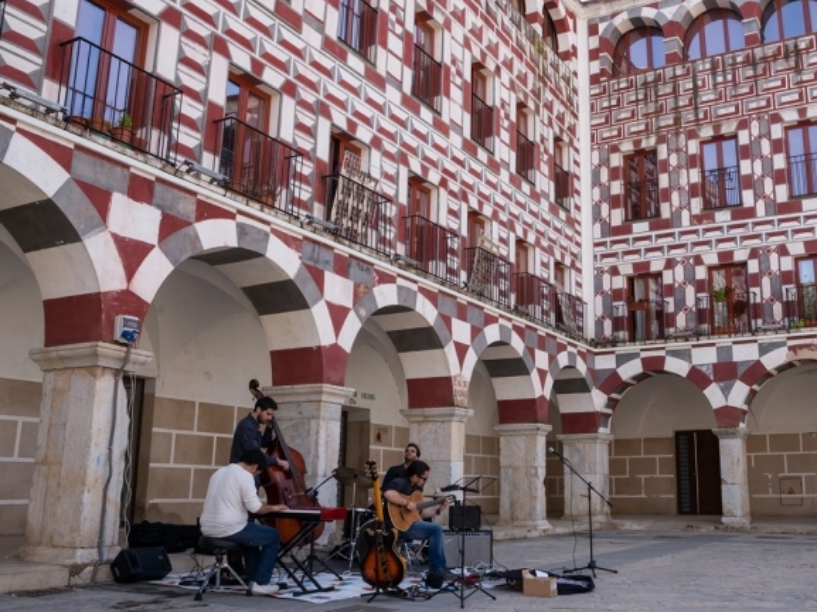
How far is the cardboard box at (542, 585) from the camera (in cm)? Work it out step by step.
Endpoints: (522, 583), (556, 583)
Physical span: about 27.5 cm
Span in pixels = 556 - 522 = 34 px
Focal length: about 900 px
Depth = focal length * physical span / span in pixels = 900 * 27.5 / 34 = 727.9 cm
